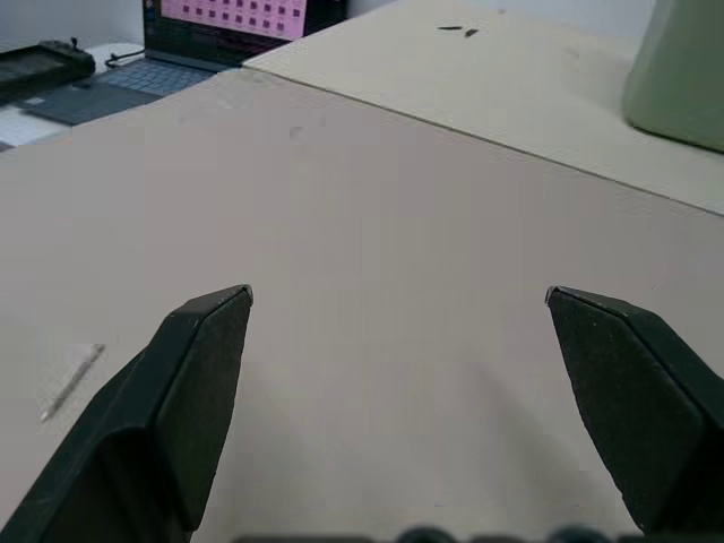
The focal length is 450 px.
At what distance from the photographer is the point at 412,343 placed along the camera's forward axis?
0.483 feet

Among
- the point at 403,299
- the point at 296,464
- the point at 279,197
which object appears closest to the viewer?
the point at 296,464

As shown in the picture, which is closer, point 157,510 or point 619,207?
point 157,510

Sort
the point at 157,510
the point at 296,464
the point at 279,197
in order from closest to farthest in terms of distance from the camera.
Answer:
the point at 157,510, the point at 296,464, the point at 279,197

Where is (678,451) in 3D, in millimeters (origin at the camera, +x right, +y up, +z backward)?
(44, -25, -63)

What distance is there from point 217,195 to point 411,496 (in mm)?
144

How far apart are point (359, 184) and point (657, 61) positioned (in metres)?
0.244

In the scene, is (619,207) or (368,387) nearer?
(368,387)

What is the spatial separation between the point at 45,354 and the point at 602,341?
5.51 inches

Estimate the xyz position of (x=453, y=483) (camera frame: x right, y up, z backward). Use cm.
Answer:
(2.3, -5.3, -11.3)

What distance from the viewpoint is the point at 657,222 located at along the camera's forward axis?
0.237 metres

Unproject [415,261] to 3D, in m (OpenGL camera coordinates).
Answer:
(0.022, 0.005, -0.181)

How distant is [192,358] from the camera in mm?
69

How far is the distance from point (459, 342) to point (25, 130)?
0.655m

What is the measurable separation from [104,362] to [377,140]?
0.618ft

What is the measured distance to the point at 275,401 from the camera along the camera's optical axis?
0.405 feet

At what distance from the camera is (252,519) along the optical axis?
3.91 inches

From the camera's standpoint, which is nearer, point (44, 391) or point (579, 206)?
point (44, 391)

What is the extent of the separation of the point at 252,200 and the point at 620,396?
0.524ft

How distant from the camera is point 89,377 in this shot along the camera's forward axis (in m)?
0.123

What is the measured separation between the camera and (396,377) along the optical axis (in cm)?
13.6

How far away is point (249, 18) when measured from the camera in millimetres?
718

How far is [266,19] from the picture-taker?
0.710m
